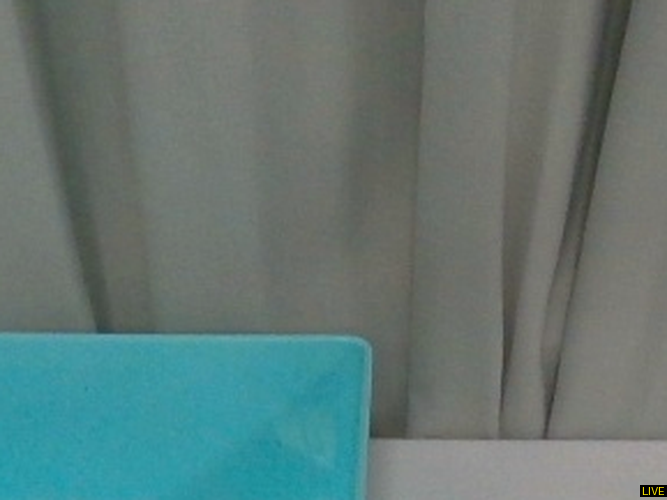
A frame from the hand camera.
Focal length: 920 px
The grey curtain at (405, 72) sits 45.0 cm from the camera.
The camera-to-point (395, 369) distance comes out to 52.6 cm.
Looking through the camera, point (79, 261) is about 48.5 cm away.
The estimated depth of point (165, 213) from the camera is 46.8 cm.
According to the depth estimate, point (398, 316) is 51.1 cm from the camera.
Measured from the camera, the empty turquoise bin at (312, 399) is 45.7 cm away.
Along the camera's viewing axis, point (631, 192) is 45.1 cm out.
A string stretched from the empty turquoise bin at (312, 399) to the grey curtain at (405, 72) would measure 16.5 cm.
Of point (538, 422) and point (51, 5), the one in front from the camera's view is point (51, 5).
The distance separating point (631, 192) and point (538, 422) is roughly 15.5 cm.
